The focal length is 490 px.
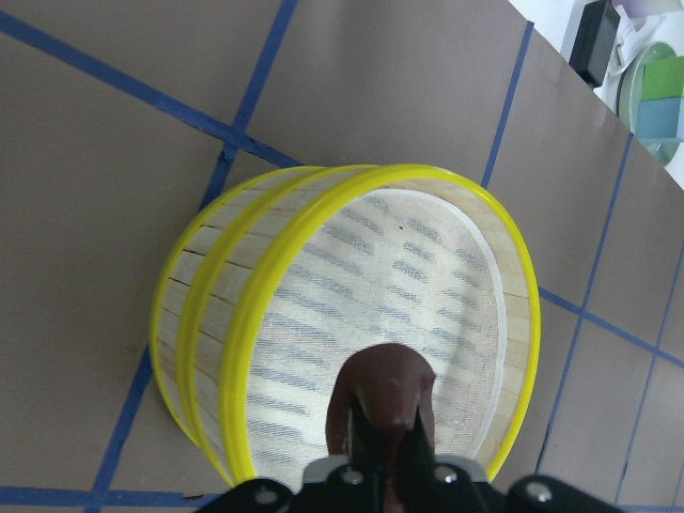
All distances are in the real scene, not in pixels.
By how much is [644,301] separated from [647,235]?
95 mm

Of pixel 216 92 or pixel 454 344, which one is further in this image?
pixel 454 344

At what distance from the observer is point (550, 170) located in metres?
0.53

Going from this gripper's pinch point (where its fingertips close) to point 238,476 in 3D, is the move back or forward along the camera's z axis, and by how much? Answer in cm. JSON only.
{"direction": "forward", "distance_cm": 6.4}

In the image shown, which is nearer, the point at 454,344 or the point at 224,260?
the point at 224,260

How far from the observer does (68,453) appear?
28.7 cm

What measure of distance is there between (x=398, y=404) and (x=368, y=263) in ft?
0.49

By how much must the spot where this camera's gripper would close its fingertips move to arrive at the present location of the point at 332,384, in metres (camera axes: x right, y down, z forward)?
(-0.020, 0.016, 0.124)

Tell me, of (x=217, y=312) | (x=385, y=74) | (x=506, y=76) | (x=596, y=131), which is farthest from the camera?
(x=596, y=131)

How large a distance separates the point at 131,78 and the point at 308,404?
21.2 cm

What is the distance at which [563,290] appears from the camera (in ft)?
1.87

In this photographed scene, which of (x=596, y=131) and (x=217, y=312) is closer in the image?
(x=217, y=312)

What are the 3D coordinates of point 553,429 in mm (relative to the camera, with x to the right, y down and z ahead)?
(246, 207, 588)

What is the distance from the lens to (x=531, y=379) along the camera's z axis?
34.0 cm

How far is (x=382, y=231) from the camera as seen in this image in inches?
11.50

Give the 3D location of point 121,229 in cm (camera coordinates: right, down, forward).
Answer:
(-13.2, -1.5, 29.0)

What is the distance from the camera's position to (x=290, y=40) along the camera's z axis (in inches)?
13.37

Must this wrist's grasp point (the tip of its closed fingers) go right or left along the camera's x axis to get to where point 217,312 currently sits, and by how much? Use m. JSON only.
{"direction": "left", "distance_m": 0.073}

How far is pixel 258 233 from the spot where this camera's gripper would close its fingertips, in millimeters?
123

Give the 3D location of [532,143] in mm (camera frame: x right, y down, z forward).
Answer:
(191, -115, 508)

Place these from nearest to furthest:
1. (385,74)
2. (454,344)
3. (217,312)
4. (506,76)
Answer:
(217,312), (454,344), (385,74), (506,76)

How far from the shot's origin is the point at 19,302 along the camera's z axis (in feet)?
0.87

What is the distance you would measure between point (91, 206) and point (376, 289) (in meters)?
0.17

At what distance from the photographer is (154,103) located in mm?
294

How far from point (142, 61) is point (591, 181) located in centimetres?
50.3

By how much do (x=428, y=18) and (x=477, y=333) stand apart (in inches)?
10.24

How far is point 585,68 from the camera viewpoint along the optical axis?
0.62m
